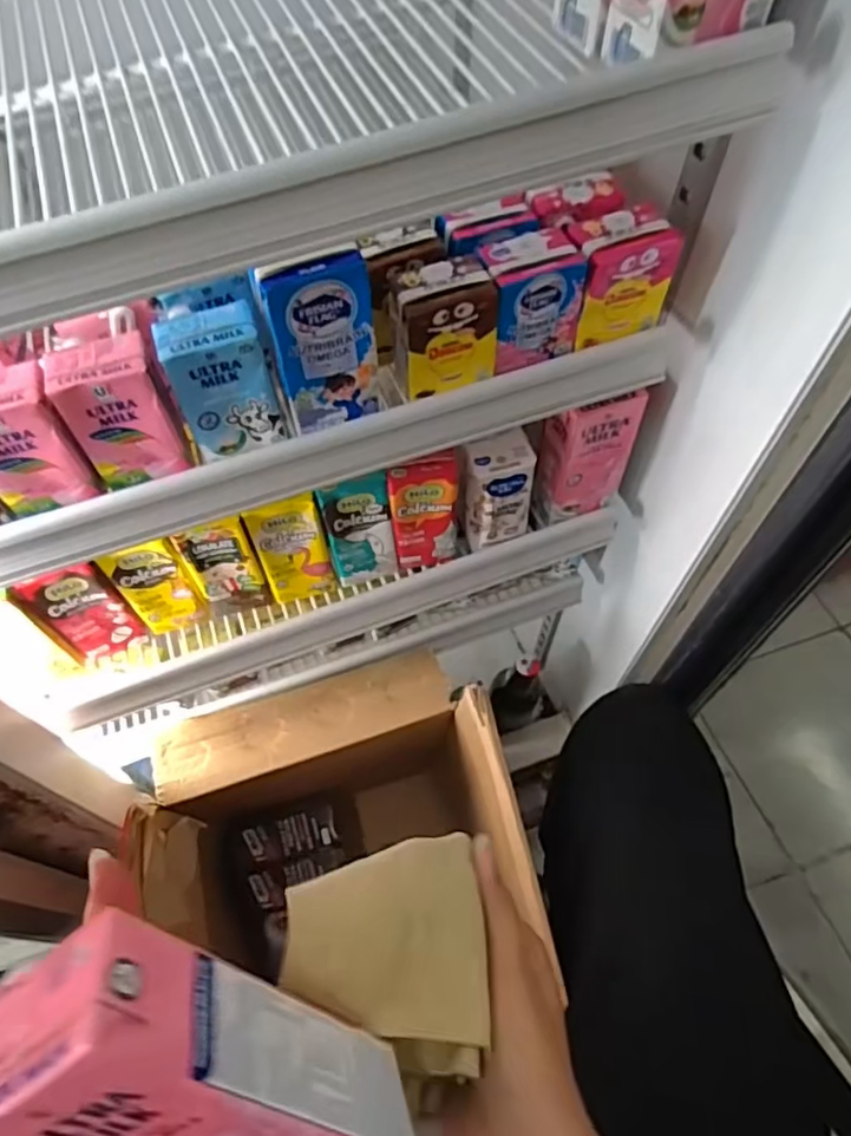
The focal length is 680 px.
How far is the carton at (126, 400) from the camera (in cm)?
36.3
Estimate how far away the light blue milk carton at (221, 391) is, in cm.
36.9
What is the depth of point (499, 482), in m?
0.503
